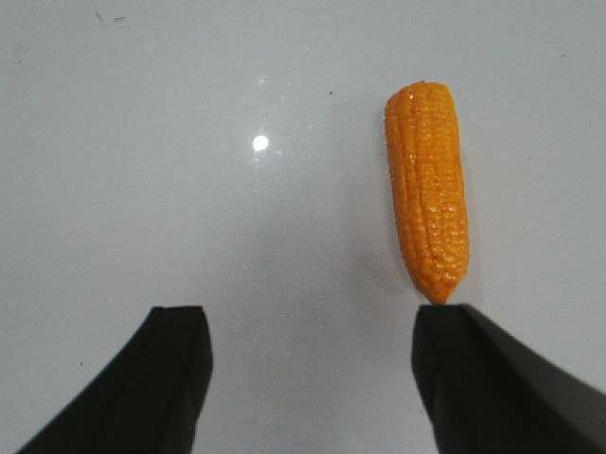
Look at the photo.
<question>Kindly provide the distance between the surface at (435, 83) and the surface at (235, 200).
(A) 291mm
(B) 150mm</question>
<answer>(B)</answer>
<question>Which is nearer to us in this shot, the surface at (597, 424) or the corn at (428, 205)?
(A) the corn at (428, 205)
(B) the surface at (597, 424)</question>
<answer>(B)</answer>
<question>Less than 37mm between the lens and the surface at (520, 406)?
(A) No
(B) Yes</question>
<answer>(A)</answer>
